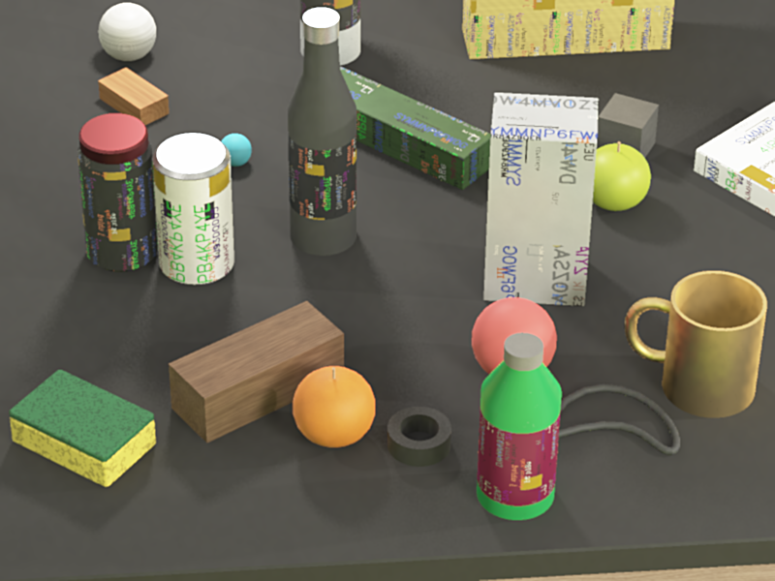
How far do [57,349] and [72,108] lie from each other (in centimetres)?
36.0

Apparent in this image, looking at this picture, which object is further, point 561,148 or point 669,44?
point 669,44

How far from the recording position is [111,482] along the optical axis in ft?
6.28

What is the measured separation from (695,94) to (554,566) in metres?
0.65

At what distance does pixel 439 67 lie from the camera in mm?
2387

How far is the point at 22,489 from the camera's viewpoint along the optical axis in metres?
1.91

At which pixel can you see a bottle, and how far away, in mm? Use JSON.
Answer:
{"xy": [322, 144], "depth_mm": 2073}

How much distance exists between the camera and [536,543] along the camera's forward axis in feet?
6.13

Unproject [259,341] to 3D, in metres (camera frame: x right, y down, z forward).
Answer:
(-0.106, 0.042, 1.981)

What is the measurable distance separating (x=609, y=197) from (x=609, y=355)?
190 mm

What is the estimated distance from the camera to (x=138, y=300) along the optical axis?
209.7 centimetres

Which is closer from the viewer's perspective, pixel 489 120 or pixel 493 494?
pixel 493 494

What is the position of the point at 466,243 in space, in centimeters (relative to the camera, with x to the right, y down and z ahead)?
(7.1, -4.2, 216.5)

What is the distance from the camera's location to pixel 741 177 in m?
2.21

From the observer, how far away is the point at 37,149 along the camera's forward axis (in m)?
2.27

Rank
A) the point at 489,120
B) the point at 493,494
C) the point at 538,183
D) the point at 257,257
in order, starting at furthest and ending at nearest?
the point at 489,120
the point at 257,257
the point at 538,183
the point at 493,494

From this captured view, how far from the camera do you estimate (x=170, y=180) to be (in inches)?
80.41

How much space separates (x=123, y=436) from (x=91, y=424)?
3.0 centimetres
